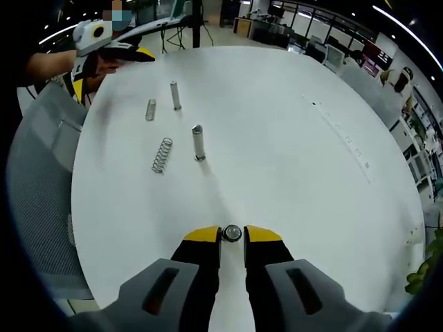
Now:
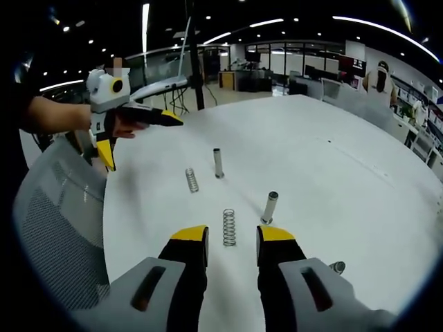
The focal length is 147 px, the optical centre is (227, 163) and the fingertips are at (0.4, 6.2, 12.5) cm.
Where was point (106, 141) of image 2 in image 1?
[80, 80]
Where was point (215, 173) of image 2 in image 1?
[174, 105]
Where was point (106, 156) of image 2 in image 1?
[77, 93]
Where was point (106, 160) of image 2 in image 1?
[77, 96]
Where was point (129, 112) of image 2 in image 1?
[109, 51]
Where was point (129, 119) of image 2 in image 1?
[110, 57]
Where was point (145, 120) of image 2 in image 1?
[123, 57]
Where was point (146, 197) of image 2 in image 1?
[113, 125]
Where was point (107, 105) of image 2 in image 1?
[89, 49]
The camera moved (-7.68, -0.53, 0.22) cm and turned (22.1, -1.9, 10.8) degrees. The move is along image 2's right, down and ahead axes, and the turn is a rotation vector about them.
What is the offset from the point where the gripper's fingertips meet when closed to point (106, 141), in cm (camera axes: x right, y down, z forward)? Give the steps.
In image 1: (80, 80)
Lens distortion: too large to triangulate
Depth by eye ≈ 14.2 cm
Right of the camera ≈ -15.6 cm
Down from the camera ≈ -2.9 cm
Offset = (right, down, depth) - fingertips = (-15.6, -2.9, 14.2) - (0.4, 6.2, 12.5) = (-16.0, -9.1, 1.7) cm
Between the fingers? no
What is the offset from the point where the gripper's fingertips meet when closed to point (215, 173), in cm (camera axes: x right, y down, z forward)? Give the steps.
In image 1: (174, 105)
Lens distortion: too large to triangulate
Depth by eye ≈ 26.8 cm
Right of the camera ≈ -2.1 cm
Down from the camera ≈ 1.7 cm
Offset = (right, down, depth) - fingertips = (-2.1, 1.7, 26.8) - (0.4, 6.2, 12.5) = (-2.5, -4.5, 14.3) cm
Between the fingers? no
